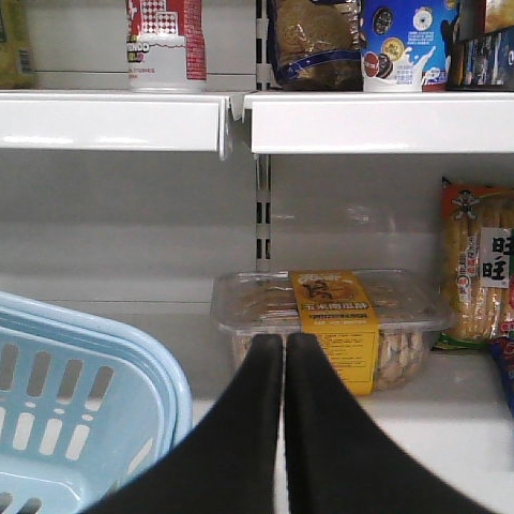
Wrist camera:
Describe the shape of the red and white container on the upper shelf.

The red and white container is cylindrical.

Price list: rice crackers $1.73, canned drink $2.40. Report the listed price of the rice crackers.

The rice crackers are listed at $1.73.

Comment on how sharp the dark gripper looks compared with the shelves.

The dark gripper is blurry, while the shelves look sharper.

Is the basket near (49, 395) to your left, gripper-wise?

Yes

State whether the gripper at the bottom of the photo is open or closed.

It looks closed.

